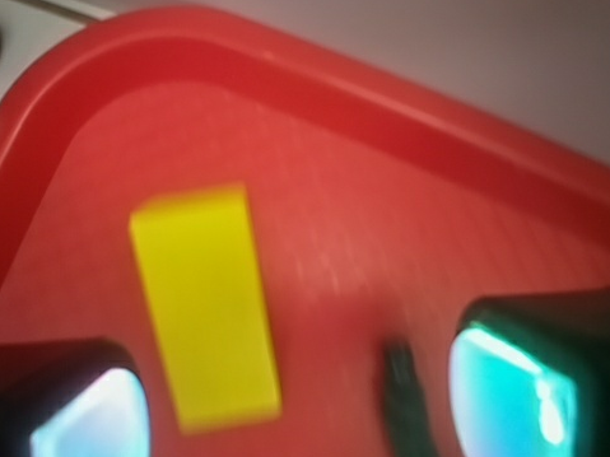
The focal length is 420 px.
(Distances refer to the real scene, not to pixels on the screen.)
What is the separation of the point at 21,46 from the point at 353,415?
0.17 m

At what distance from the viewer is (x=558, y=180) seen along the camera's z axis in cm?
12.3

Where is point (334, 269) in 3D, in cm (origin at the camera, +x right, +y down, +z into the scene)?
(0.9, 1.3, 13.1)

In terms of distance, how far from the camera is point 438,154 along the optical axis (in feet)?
0.43

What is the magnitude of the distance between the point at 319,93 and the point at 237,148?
3.1 centimetres

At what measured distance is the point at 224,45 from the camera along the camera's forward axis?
12.2 centimetres

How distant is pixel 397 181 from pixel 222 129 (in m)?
0.06

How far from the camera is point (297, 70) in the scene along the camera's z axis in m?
0.12

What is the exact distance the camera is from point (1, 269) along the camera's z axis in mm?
123

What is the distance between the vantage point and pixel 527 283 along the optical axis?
134mm

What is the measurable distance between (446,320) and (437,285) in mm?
11

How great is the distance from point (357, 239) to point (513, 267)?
0.05 metres

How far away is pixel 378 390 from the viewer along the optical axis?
127 millimetres

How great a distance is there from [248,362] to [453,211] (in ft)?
0.26

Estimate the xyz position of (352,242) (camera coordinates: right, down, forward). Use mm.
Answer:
(15, 4, 133)

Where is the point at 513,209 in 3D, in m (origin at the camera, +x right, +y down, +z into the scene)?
(0.069, -0.006, 0.137)

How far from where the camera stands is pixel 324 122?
135 mm

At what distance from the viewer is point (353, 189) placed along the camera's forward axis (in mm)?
135
